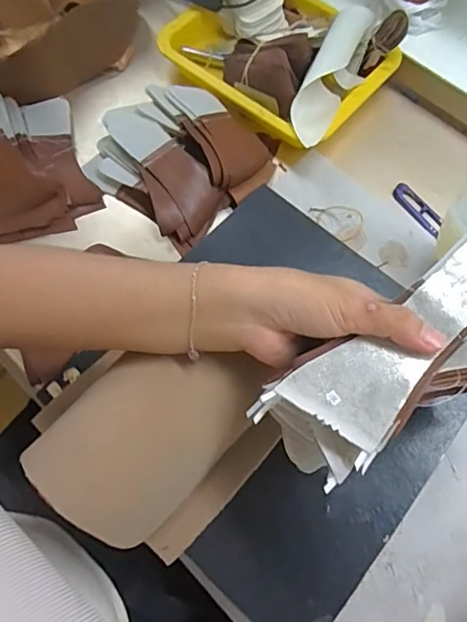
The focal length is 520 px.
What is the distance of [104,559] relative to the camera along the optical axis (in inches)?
17.92

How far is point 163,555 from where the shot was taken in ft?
1.384

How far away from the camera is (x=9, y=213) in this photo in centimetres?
56.2

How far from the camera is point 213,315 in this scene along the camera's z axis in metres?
0.315

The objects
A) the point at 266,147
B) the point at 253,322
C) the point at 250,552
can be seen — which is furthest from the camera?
the point at 266,147

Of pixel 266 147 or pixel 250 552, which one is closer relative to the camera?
pixel 250 552

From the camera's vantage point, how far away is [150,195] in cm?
55.1

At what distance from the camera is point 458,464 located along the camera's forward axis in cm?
45.6

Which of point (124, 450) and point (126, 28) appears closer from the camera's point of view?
point (124, 450)

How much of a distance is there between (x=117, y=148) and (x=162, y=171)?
0.212ft

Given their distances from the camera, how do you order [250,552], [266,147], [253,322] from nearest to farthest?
[253,322]
[250,552]
[266,147]

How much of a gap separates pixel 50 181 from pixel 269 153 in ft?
0.794

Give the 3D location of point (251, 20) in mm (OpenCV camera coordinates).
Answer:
(25, -361, 611)

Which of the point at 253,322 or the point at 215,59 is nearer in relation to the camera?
the point at 253,322

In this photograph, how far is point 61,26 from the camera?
58.5 centimetres

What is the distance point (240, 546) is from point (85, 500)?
15.8 centimetres

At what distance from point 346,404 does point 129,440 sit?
5.53 inches

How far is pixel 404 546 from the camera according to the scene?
1.439 ft

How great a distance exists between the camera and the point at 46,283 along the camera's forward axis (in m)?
0.331

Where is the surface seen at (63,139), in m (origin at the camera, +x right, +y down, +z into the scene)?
(-0.190, -0.198, 0.593)

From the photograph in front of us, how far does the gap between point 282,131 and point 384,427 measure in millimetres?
383

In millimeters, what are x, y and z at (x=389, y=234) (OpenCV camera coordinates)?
(171, -85, 539)

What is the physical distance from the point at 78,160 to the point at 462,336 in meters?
0.481
